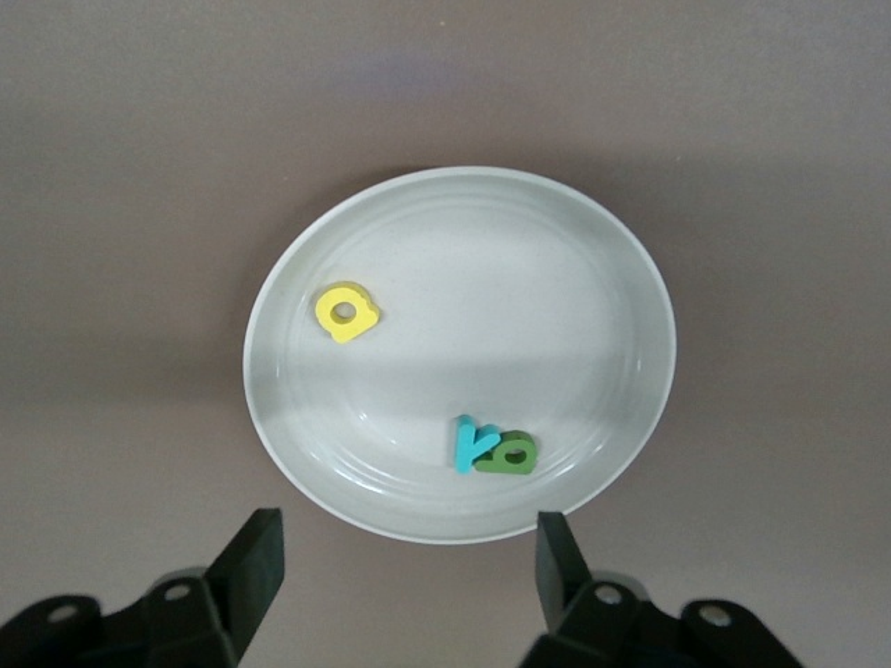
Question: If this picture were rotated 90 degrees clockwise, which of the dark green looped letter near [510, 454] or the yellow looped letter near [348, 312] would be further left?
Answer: The dark green looped letter.

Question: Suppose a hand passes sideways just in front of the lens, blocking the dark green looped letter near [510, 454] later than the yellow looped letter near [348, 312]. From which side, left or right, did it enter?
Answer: Left.

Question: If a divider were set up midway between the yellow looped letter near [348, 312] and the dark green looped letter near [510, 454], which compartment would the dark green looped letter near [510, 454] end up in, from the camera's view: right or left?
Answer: Right.

